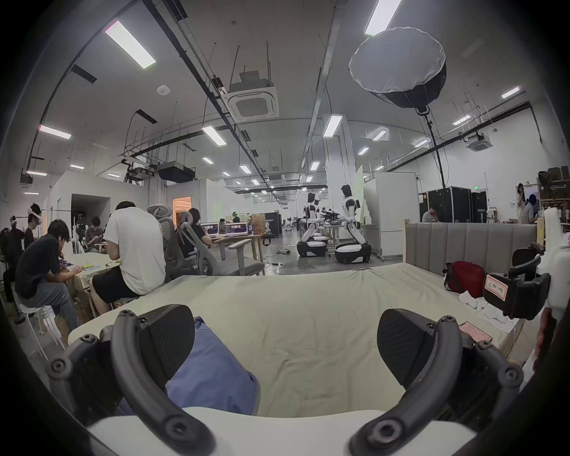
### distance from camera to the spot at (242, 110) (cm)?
287.2

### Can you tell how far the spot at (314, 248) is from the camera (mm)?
3902

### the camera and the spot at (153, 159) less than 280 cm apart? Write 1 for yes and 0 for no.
0

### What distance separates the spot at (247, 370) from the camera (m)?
0.367

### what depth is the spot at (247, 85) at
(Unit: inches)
92.8

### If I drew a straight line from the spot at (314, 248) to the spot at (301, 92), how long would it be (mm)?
4724

